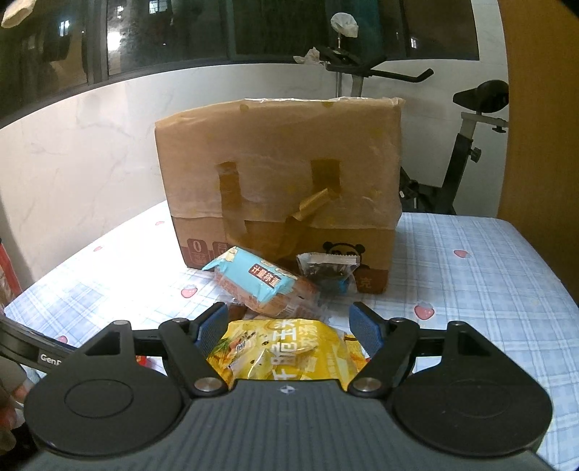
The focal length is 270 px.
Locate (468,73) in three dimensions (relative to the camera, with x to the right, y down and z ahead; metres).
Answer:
(0.807, -0.742, 0.830)

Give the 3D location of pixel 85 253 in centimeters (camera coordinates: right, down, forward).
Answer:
(-45.1, 3.0, 48.1)

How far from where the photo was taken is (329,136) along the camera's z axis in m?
0.241

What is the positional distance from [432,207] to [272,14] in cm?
142.0

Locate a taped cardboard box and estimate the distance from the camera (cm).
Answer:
[279,163], 27.1 cm

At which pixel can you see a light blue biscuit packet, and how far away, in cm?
(253, 279), 23.4 cm

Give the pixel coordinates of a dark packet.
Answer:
[329, 271]

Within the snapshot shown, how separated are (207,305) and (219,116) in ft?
0.718

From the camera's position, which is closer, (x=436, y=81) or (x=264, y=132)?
(x=264, y=132)

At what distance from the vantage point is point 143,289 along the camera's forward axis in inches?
13.75

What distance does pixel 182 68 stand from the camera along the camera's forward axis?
1.055m

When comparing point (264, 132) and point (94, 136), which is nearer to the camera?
point (264, 132)

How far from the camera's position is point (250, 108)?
0.251m

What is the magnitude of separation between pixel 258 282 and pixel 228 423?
18.7 cm

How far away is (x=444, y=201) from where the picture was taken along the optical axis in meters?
0.961

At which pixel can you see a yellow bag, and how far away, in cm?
(286, 351), 15.7 cm

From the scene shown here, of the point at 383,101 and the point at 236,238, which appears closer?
the point at 383,101

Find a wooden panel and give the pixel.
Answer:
[536,108]

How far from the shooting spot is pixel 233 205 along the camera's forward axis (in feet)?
1.021

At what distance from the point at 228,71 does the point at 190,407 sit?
1.435 meters

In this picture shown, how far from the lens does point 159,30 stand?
38.74 inches

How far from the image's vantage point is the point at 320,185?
269mm

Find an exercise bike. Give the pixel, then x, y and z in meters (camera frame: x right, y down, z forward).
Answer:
(468, 146), at (0.657, -0.338, 0.781)
